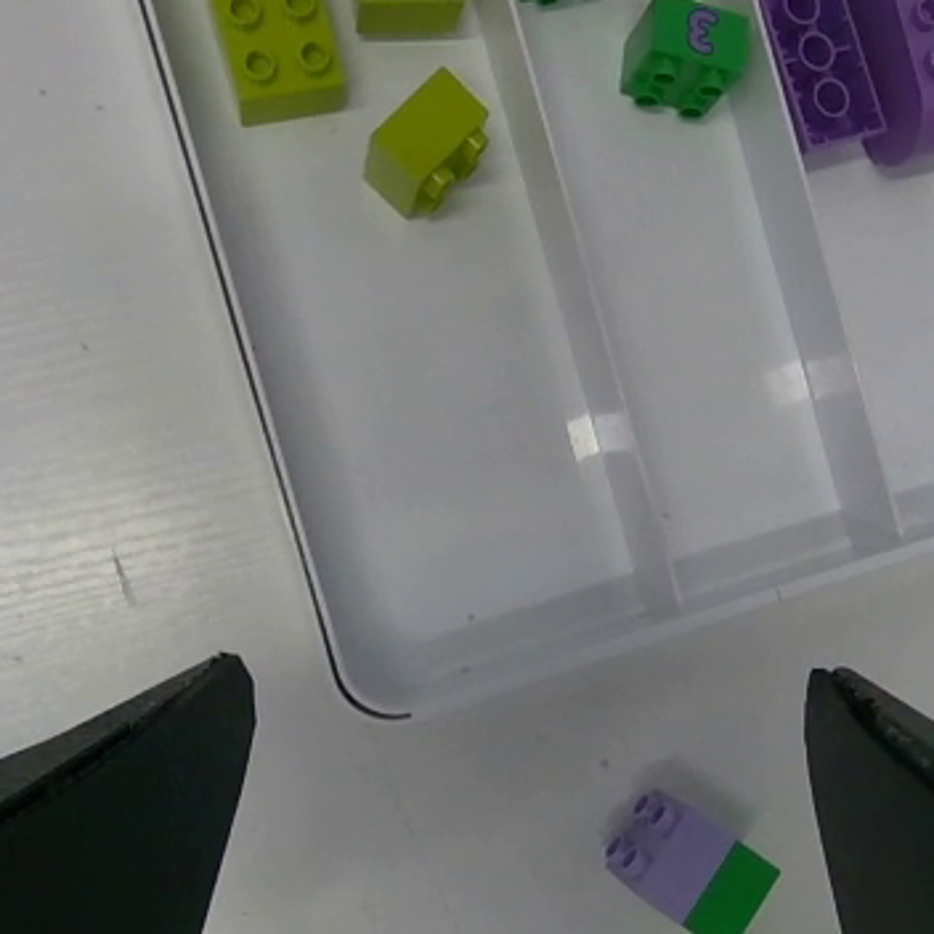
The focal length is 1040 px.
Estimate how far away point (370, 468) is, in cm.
32.4
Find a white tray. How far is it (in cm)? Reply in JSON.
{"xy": [680, 378], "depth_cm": 35.2}
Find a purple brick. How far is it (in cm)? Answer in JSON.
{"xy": [922, 19], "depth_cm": 33.2}
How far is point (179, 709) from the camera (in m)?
0.123
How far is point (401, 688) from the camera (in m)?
0.319
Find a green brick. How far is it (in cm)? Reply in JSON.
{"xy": [685, 49], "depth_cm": 32.1}
